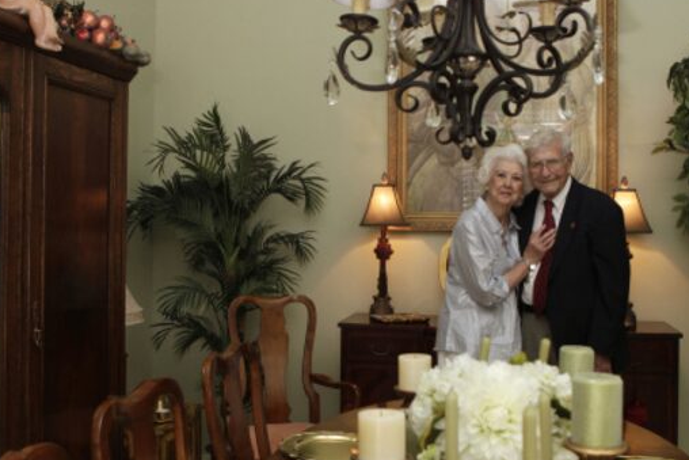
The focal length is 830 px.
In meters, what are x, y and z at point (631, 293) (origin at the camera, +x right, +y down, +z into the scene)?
(1.54, 0.34, 4.47)

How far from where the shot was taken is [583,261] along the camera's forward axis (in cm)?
335

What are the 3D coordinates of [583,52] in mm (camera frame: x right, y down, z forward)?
(673, -500, 2324)

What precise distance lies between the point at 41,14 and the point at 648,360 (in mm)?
3096

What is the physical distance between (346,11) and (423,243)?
4.65 feet

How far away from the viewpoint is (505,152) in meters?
3.45

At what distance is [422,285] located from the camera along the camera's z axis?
471 cm

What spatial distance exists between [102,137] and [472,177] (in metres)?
2.12

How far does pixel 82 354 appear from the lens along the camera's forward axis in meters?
3.25

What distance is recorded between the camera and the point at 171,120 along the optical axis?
506 cm

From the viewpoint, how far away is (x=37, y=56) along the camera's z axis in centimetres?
293

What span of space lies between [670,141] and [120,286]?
269 cm

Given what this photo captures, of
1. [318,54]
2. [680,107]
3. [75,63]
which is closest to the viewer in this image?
[75,63]

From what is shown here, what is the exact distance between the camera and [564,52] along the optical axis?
448cm

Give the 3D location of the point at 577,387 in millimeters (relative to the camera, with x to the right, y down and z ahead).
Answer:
(319, 215, 1146)

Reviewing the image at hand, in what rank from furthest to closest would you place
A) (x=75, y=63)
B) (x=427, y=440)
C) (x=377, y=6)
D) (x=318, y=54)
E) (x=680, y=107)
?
(x=318, y=54), (x=680, y=107), (x=75, y=63), (x=377, y=6), (x=427, y=440)

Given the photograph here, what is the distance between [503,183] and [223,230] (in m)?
1.74

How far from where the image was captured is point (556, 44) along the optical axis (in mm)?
4520

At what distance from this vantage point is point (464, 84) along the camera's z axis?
2417 millimetres

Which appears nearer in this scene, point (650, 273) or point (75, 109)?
point (75, 109)

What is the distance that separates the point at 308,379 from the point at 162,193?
1.58m

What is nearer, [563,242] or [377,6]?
[377,6]

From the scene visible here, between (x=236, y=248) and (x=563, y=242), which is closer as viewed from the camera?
(x=563, y=242)
